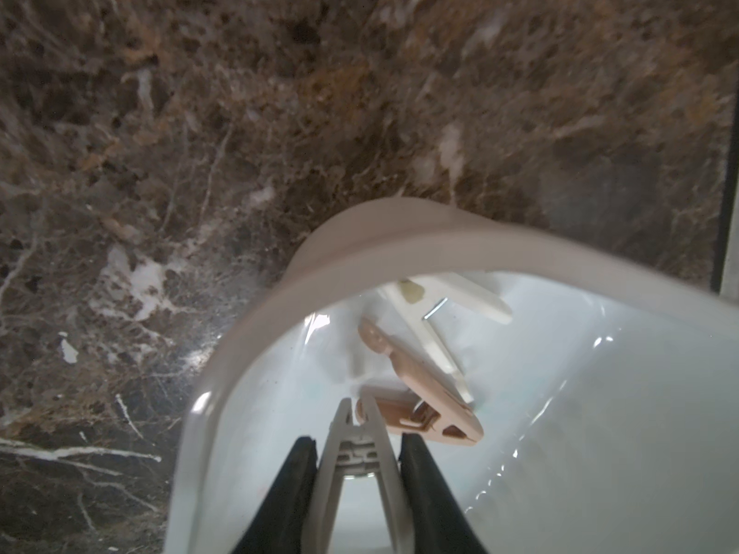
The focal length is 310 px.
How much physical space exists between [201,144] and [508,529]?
21.7 cm

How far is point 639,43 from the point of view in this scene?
0.304 feet

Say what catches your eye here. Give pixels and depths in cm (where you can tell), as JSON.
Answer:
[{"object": "white pin", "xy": [469, 298], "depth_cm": 10.9}, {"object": "whitish clothespin", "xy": [356, 461]}, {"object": "white bin", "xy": [252, 326]}, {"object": "pinkish-tan pin", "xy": [420, 384], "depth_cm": 12.6}]

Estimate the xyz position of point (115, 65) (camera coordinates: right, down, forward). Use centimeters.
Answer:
(-7.0, -5.4, 8.2)

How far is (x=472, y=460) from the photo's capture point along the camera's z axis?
0.174 meters

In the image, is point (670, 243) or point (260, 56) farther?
point (670, 243)

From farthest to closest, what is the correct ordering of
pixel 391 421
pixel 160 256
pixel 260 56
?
pixel 391 421, pixel 160 256, pixel 260 56

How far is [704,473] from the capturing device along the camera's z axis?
10.5cm

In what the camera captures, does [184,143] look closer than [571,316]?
Yes

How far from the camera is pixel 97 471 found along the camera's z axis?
154mm

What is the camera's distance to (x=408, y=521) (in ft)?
0.226

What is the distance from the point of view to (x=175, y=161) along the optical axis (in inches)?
3.72

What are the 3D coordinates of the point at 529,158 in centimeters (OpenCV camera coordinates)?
(5.2, -3.6, 10.2)

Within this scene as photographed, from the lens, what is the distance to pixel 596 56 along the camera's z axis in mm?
93

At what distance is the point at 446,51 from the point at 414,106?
0.051 ft

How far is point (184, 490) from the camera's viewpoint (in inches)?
2.36

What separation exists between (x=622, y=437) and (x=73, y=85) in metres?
0.218

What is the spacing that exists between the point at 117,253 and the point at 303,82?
8.4cm
